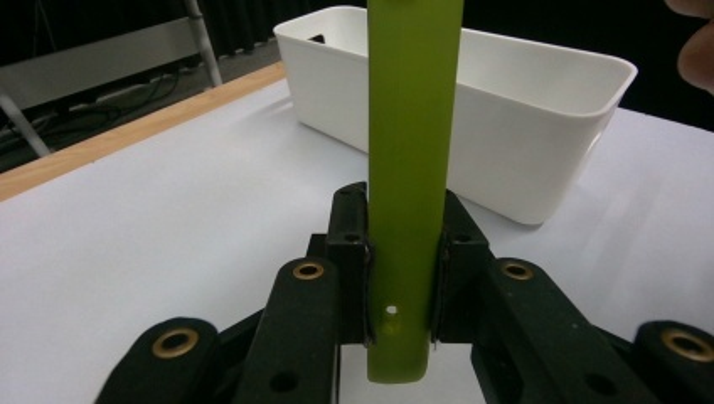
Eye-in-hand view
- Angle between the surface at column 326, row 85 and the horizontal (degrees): 87
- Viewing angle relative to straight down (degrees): 48
